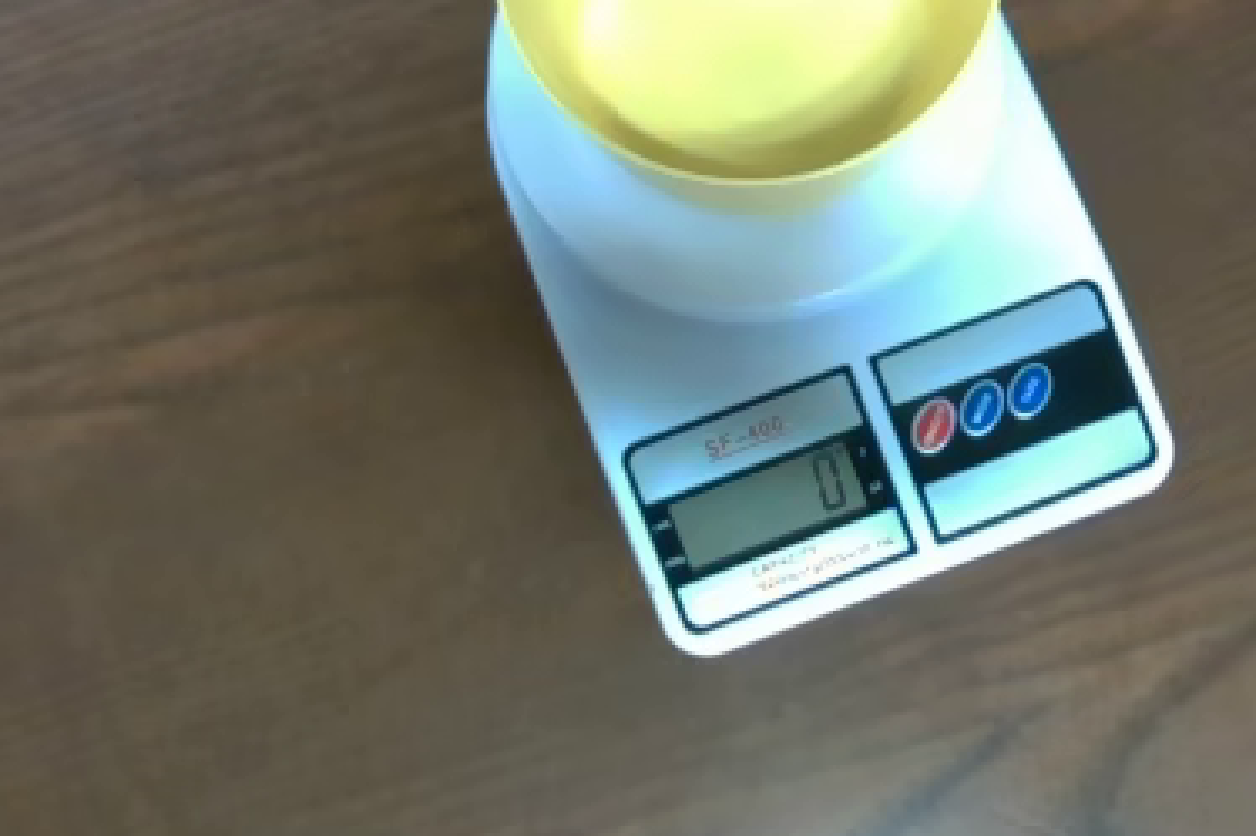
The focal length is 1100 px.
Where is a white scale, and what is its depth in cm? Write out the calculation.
Pixel: (871, 401)
Endpoints: (565, 353), (1067, 172)
Size in pixels = sqrt((1067 - 565)**2 + (353 - 172)**2) = 534 px
Actual size ~ 15.0 cm
Distance = focal length * actual size / size in pixels = 1100 * 15.0 / 534 = 30.9 cm
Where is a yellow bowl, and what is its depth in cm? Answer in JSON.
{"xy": [747, 72], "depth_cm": 29.1}
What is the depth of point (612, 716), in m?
0.316
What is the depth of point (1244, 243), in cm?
32.9
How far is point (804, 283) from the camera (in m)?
0.290
